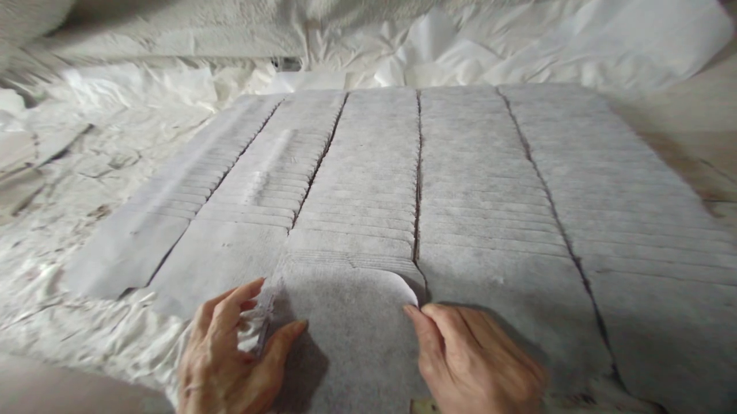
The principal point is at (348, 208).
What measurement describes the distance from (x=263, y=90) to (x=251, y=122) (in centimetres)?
24.4

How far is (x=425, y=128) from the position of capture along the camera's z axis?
0.345m

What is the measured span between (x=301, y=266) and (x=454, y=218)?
0.207m

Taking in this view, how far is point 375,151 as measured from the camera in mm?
320

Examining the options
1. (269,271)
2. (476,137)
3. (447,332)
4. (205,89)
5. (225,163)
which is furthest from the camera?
(205,89)

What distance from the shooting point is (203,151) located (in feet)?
1.230

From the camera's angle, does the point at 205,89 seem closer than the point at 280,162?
No

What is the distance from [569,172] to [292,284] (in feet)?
1.378

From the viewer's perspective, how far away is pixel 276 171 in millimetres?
312

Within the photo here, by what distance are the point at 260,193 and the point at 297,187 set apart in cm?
5.8

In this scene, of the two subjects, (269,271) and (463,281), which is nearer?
(463,281)

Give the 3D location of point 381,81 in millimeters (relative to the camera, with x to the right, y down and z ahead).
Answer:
(84, -431, 474)

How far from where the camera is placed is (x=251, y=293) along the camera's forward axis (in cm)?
18.1

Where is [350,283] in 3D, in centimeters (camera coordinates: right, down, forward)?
(0.2, 11.2, 20.2)

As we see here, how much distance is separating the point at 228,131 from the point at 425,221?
1.556 feet

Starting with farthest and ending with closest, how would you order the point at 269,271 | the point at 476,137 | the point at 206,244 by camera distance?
the point at 476,137 → the point at 206,244 → the point at 269,271

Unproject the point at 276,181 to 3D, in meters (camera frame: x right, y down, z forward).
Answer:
(-0.117, -0.057, 0.301)

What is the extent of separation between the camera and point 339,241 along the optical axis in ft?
0.777

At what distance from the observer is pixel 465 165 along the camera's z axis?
0.284 meters

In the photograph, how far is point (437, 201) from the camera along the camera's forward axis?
0.840 ft

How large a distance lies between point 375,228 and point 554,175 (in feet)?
0.896

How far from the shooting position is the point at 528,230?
0.220 meters

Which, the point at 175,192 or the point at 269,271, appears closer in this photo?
the point at 269,271
